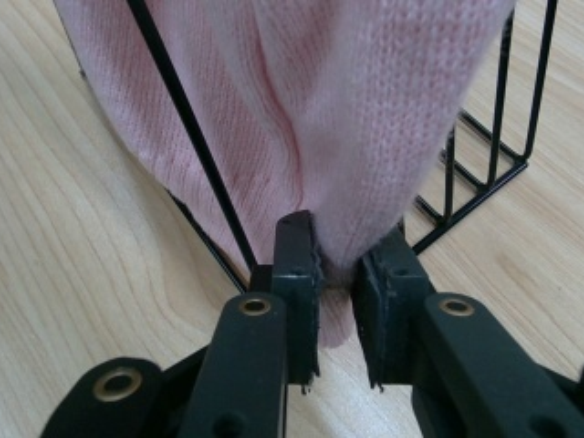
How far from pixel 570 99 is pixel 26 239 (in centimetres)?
30.4

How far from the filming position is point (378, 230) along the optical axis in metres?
0.084

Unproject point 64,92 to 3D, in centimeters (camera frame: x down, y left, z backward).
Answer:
(-7.0, 12.5, -21.9)

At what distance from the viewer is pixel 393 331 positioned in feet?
0.246

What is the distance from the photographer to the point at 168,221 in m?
0.185

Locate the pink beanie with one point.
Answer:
(322,110)

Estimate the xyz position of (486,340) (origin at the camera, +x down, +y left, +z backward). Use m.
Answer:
(0.018, -0.030, -0.060)

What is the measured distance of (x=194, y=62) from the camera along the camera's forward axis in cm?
12.5

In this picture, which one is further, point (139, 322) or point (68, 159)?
point (68, 159)

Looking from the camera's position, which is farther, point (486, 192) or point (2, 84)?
point (2, 84)

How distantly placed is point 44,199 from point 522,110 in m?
0.261

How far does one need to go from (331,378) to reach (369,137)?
0.382 ft

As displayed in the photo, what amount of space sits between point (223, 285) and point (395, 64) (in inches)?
5.17

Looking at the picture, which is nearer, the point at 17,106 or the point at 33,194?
the point at 33,194

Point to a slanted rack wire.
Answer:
[190, 126]

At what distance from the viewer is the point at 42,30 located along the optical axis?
24.1 cm

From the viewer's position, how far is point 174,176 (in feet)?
0.568

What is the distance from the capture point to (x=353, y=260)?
0.090m

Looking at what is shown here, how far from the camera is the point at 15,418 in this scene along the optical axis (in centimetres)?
14.6
